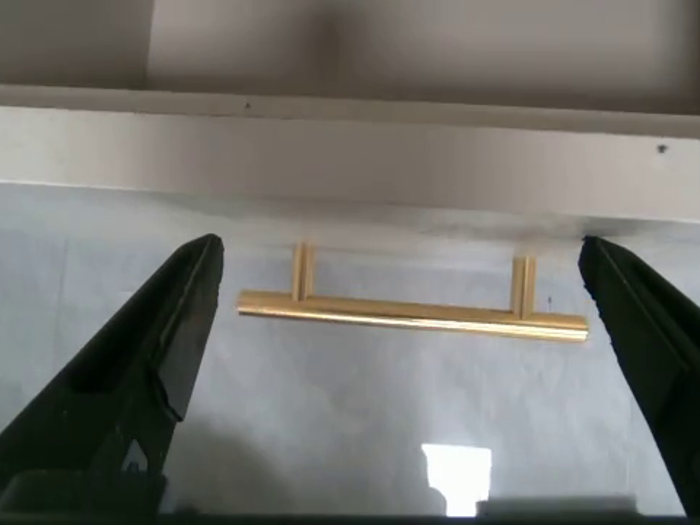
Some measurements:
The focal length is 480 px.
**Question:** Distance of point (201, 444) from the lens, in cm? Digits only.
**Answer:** 67

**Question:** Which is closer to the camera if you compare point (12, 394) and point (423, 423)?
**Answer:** point (423, 423)

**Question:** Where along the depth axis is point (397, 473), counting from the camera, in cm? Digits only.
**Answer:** 63

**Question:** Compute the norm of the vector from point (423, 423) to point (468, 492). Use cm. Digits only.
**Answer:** 14

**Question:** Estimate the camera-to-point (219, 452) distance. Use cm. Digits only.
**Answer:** 67

